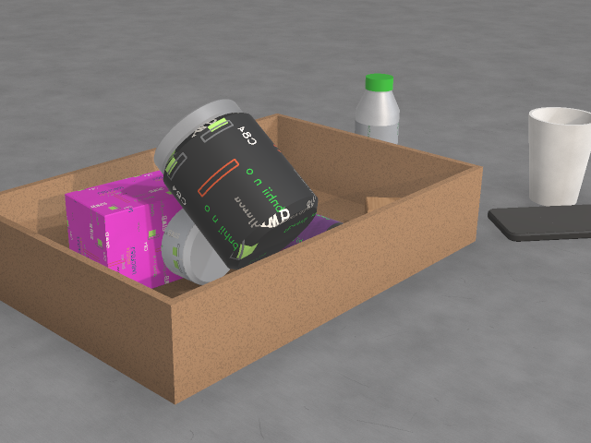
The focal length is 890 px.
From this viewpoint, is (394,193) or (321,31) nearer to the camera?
(394,193)

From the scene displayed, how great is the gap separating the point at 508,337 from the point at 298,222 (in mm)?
183

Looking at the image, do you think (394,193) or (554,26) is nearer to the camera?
(394,193)

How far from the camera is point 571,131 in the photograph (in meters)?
0.905

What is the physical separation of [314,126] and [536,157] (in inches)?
9.17

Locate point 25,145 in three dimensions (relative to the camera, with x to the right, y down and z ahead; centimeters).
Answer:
(-33.9, -9.6, 111.4)

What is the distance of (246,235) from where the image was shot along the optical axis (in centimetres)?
65.2

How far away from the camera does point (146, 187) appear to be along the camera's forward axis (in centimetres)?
75.3

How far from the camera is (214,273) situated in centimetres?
75.3

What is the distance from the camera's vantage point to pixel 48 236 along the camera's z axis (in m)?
0.794

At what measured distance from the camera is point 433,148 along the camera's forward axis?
1130 mm

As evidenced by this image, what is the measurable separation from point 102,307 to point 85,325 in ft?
0.104

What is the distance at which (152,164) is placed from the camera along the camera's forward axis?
34.04 inches

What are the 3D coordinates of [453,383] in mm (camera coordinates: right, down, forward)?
(111, 113, 629)

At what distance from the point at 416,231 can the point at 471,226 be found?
9.7 cm

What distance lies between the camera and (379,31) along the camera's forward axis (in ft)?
6.086

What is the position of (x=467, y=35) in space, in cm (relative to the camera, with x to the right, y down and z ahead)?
(35.0, -37.9, 183.0)

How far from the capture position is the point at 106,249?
705mm

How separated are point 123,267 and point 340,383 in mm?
209

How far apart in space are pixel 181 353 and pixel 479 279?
308 millimetres
